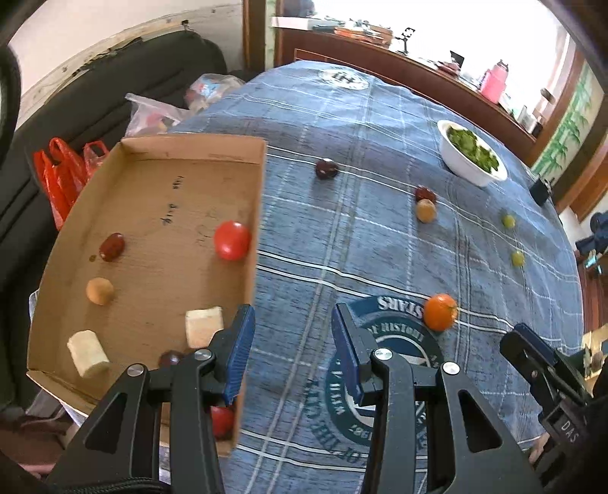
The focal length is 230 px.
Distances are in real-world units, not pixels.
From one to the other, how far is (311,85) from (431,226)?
1.279 ft

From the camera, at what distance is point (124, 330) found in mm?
154

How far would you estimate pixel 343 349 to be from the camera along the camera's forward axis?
90 mm

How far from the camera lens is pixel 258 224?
18.8 cm

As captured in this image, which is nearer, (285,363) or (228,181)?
(285,363)

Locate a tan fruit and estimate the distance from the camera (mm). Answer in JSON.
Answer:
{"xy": [99, 291], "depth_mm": 147}

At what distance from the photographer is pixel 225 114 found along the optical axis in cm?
31.9

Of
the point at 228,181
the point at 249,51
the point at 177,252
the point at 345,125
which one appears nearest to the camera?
the point at 177,252

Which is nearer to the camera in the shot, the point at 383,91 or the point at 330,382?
the point at 330,382

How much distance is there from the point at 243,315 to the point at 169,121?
0.79m

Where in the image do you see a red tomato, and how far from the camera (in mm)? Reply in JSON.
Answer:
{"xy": [232, 240], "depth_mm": 188}

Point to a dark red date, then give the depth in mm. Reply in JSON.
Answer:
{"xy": [112, 247], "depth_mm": 174}

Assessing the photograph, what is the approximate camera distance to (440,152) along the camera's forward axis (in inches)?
12.77

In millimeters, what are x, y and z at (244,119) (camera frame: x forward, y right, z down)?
(305, -70, -191)

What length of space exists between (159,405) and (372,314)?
0.574 ft

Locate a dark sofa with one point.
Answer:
(95, 87)

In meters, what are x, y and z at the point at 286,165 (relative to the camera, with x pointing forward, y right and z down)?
(0.280, -0.008, -0.104)

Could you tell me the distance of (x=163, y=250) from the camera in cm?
19.7

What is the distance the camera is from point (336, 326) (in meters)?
0.10

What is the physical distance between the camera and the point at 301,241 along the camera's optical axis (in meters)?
0.23

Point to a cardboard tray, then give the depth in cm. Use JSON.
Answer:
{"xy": [160, 182], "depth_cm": 23.8}

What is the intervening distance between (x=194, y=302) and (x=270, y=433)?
122 millimetres
